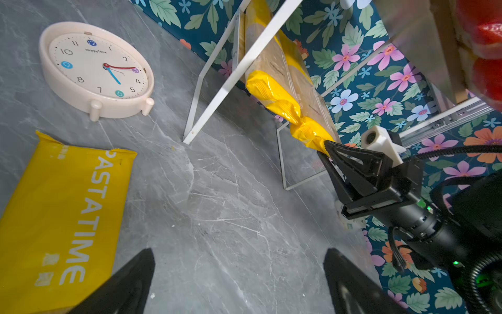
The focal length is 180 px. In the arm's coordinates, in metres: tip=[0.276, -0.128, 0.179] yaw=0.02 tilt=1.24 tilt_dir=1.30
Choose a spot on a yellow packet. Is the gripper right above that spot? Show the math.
Yellow packet: pixel (61, 219)
Where the gripper would land: (142, 286)
Error right in the image ~ -0.091 m
Error up in the image ~ 0.042 m
Image right, in the arm's axes = (cos(yaw), sin(yaw)) = (cos(0.02), sin(0.02)) = (1.000, 0.020)
Image up, in the arm's axes = (-sin(yaw), cos(yaw)) = (-0.020, 1.000)
Move = error right * image right + error up * image up = -0.091 * (1.000, 0.020) + 0.042 * (-0.020, 1.000) = (-0.092, 0.040) m
New position = tip + move = (0.276, -0.128) + (-0.092, 0.040) = (0.184, -0.088) m
Length of the move = sqrt((-0.092)**2 + 0.040**2) = 0.100 m
Lined up (within 0.02 m)? 0.100 >= 0.02, so no
